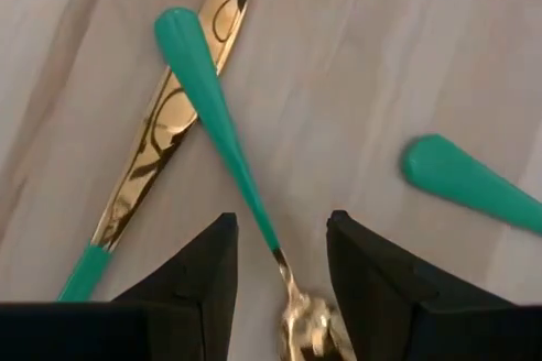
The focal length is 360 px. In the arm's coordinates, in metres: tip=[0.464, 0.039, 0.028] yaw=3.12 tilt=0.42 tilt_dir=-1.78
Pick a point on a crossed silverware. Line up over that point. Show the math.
Crossed silverware: at (230, 146)
Going straight down, the gripper lands at: (267, 218)
Gap right in the image ≈ -0.015 m
Gap up in the image ≈ 0.027 m
Image right, in the arm's axes = (cos(yaw), sin(yaw)) = (cos(3.12), sin(3.12)) = (-1.000, 0.022)
Image up, in the arm's axes = (-sin(yaw), cos(yaw)) = (-0.022, -1.000)
Move = gap right × image right + gap up × image up = -0.015 × (-1.000, 0.022) + 0.027 × (-0.022, -1.000) = (0.014, -0.027) m
Target = tip + move = (0.464, 0.039) + (0.014, -0.027) = (0.478, 0.012) m
Length of the move = √(0.014² + (-0.027)²) = 0.030 m
Lined up to begin with (within 0.02 m)? 0.030 ≥ 0.02, so no
